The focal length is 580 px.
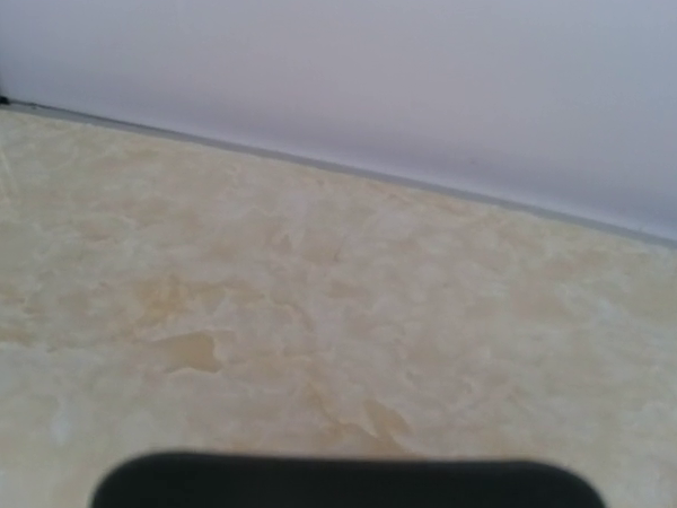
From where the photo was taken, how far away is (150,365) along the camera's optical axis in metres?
0.299

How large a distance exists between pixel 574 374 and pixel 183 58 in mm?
370

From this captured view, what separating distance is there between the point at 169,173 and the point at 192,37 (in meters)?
0.110

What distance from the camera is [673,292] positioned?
14.42 inches

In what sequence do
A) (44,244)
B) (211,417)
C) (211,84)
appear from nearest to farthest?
(211,417)
(44,244)
(211,84)

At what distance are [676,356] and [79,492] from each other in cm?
34.4

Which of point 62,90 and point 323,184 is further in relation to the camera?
point 62,90

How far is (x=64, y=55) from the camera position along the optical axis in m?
0.472

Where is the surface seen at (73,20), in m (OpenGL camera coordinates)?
(-0.226, 0.200, -0.446)

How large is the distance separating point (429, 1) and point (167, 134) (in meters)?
0.247

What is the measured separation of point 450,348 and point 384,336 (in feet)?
0.126

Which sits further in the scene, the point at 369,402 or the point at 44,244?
the point at 44,244

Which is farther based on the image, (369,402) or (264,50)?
(264,50)

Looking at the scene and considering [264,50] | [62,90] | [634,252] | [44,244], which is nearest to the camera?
[44,244]

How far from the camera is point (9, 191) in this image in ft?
1.317

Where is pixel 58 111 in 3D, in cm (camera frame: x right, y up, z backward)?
(-26.7, 13.6, -50.6)

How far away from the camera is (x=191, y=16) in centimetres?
41.9

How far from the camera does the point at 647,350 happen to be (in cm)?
32.7

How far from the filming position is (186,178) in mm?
424

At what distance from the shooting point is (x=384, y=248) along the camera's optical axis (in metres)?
0.380

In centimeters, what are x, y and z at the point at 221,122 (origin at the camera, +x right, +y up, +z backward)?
(-9.9, 11.2, -47.9)

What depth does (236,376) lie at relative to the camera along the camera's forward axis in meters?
0.298

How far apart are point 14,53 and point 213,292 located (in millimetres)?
347
